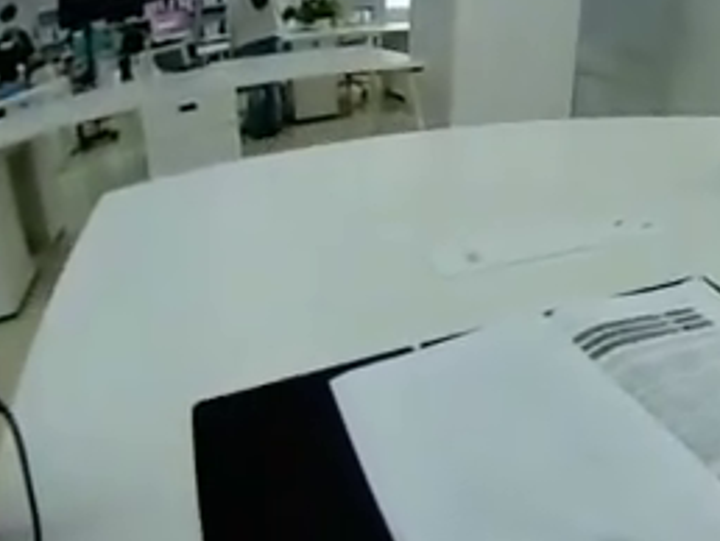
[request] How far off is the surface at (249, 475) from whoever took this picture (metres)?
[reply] Approximately 0.367 metres.
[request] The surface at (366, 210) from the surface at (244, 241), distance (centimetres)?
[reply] About 16.5 centimetres, straight-line.
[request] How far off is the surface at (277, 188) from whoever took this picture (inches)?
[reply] Somewhere near 35.4 inches.
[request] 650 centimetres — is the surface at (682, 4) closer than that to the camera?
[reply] yes
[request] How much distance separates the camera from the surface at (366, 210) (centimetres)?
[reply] About 76.9 centimetres.
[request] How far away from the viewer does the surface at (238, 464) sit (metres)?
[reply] 0.378 metres from the camera.
